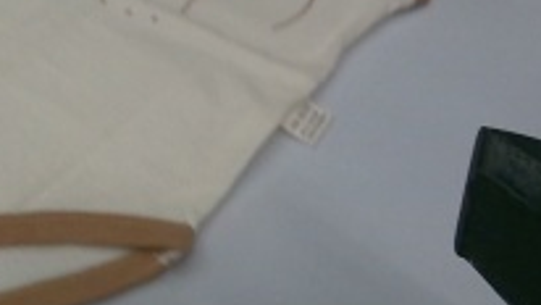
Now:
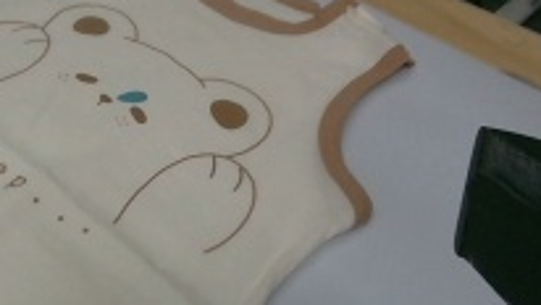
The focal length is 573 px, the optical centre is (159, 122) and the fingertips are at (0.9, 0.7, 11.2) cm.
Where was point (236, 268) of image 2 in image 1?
[307, 35]
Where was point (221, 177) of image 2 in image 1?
out of view
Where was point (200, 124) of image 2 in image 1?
out of view
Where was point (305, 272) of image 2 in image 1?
[374, 35]
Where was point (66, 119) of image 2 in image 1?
out of view
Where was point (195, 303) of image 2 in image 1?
[272, 59]
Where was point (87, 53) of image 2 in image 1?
out of view
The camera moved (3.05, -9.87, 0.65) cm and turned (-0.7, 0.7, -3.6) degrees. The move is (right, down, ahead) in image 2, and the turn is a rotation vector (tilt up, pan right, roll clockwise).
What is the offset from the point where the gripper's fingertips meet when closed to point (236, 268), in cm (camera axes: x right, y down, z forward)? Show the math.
Match in image 1: (307, 35)
Lens distortion: small
Corrected for the turn = (307, 35) rotated by (0.7, -0.7, 3.6) degrees = (305, 37)
Parallax in y = 37 − 268 = -231 px
Pixels from centre = 37 − 122 = -85 px
Depth = (focal length × move down − pixels from centre × move ahead) ÷ parallax = (573 × (-9.87) − (-85) × 0.65) ÷ (-231) = (-5655.51 − (-55.25)) ÷ (-231) = -5600.26 ÷ (-231) = 24.2 cm
Right of the camera = (x − centre x) × depth ÷ focal length = (236 − 159) × 24.2 ÷ 573 = 3.3 cm
Down from the camera = (y − centre y) × depth ÷ focal length = (268 − 122) × 24.2 ÷ 573 = 6.2 cm
Offset = (right, down, depth) − fingertips = (3.3, 6.2, 24.2) − (0.9, 0.7, 11.2) = (2.4, 5.5, 13.0) cm
If I closed now, would that point be between the fingertips? no
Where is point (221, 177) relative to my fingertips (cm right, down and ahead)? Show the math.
Match in image 1: out of view, so can't triangulate
Estimated depth ≈ 27.9 cm
Right of the camera = (x − centre x) × depth ÷ focal length = (221 − 159) × 27.9 ÷ 573 = 3.0 cm
Down from the camera = (y − centre y) × depth ÷ focal length = (177 − 122) × 27.9 ÷ 573 = 2.7 cm
Offset = (right, down, depth) − fingertips = (3.0, 2.7, 27.9) − (0.9, 0.7, 11.2) = (2.1, 2.0, 16.7) cm
If I closed now, would that point be between the fingertips? no
